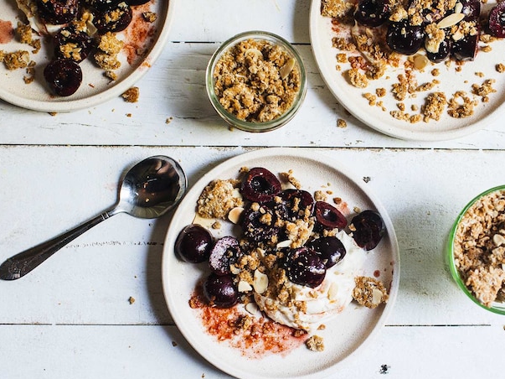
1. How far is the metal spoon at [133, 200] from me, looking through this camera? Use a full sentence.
The range from the camera to the metal spoon at [133, 200] is 0.590 m.
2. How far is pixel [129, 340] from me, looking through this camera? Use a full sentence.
The range from the camera to pixel [129, 340] is 0.598 m.
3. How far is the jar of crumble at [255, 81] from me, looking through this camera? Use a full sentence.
The range from the camera to the jar of crumble at [255, 81] is 0.568 m.
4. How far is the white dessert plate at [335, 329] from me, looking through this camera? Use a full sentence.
The range from the camera to the white dessert plate at [335, 329] is 0.591 m.
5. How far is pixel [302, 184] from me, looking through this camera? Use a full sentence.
The range from the camera to pixel [302, 184] is 0.592 m.
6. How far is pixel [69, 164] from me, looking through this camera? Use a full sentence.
The range from the camera to pixel [69, 164] is 0.597 m.
